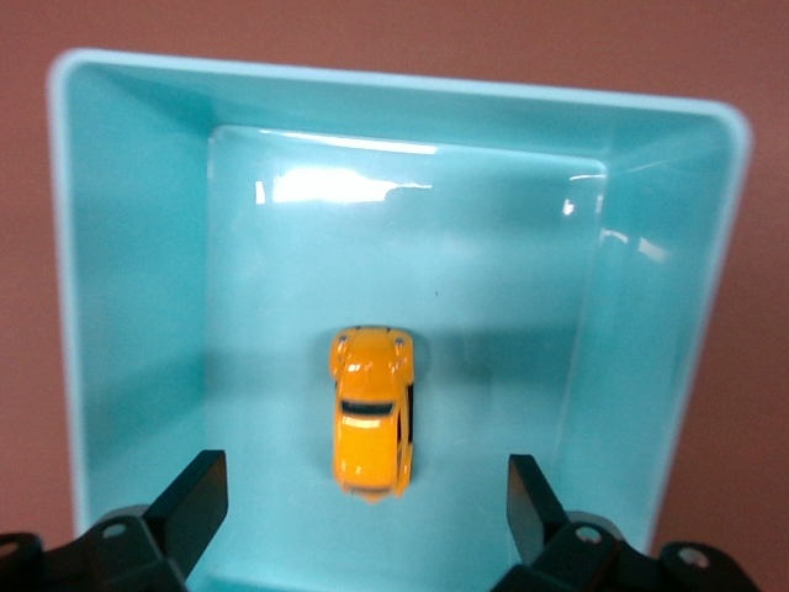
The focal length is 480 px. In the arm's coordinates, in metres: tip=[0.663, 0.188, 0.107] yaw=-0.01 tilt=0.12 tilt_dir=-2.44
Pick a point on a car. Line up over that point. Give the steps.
Car: at (371, 358)
Where the gripper would land: (395, 388)
Gap right in the picture ≈ -0.012 m
Gap up in the picture ≈ 0.015 m
Picture right, in the arm's axes = (cos(yaw), sin(yaw)) = (cos(-0.01), sin(-0.01)) = (1.000, -0.010)
Picture up, in the arm's axes = (-sin(yaw), cos(yaw)) = (0.010, 1.000)
Move = gap right × picture right + gap up × picture up = -0.012 × (1.000, -0.010) + 0.015 × (0.010, 1.000) = (-0.012, 0.015) m
Target = tip + move = (0.663, 0.188) + (-0.012, 0.015) = (0.651, 0.203) m
Distance to move = √((-0.012)² + 0.015²) = 0.019 m
Lined up already (within 0.02 m)? 0.019 < 0.02, so yes
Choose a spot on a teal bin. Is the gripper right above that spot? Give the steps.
Teal bin: at (253, 210)
Where the gripper would land: (395, 388)
Gap right in the picture ≈ -0.080 m
Gap up in the picture ≈ 0.095 m
Picture right, in the arm's axes = (cos(yaw), sin(yaw)) = (cos(-0.01), sin(-0.01)) = (1.000, -0.010)
Picture up, in the arm's axes = (-sin(yaw), cos(yaw)) = (0.010, 1.000)
Move = gap right × picture right + gap up × picture up = -0.080 × (1.000, -0.010) + 0.095 × (0.010, 1.000) = (-0.079, 0.096) m
Target = tip + move = (0.663, 0.188) + (-0.079, 0.096) = (0.584, 0.284) m
Distance to move = √((-0.079)² + 0.096²) = 0.124 m
Lined up (within 0.02 m)? 0.124 ≥ 0.02, so no
